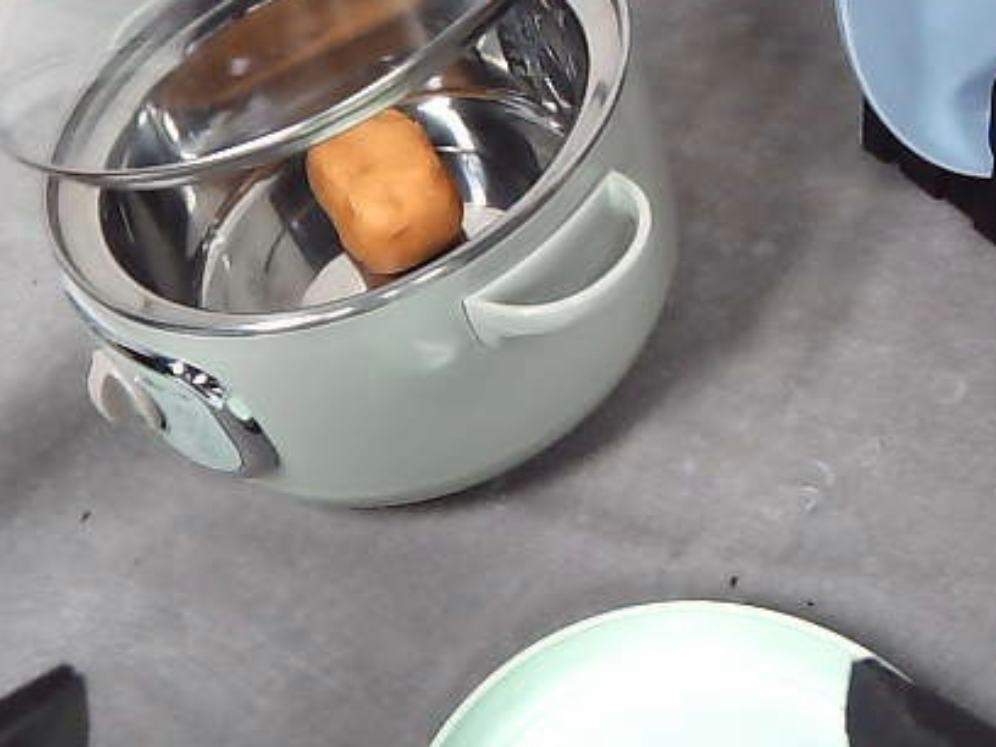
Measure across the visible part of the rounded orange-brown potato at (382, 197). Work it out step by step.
True size ≈ 5.4 cm
Edges: (332, 224), (446, 164)
Apparent size = √((446 - 332)² + (224 - 164)²) = 129 px
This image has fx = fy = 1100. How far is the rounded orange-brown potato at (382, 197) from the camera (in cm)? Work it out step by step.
Distance from the camera = focal length × true size / apparent size = 1100 × 5.4 / 129 = 46.0 cm
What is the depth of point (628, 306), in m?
0.394
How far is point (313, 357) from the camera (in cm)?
36.8
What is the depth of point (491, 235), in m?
0.360
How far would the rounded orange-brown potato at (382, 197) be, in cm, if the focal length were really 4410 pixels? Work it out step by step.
Distance from the camera = focal length × true size / apparent size = 4410 × 5.4 / 129 = 184.6 cm
